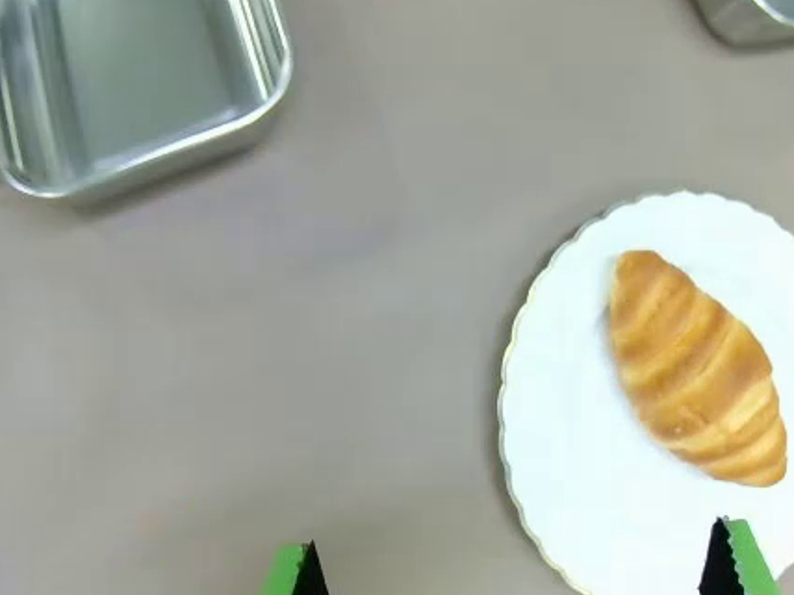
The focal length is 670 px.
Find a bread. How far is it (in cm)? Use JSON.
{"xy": [694, 369], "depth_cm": 29.8}
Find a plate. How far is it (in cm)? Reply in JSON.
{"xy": [583, 471], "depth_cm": 31.8}
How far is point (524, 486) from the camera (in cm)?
30.9
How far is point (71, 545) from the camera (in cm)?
27.0
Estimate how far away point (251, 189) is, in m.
0.290
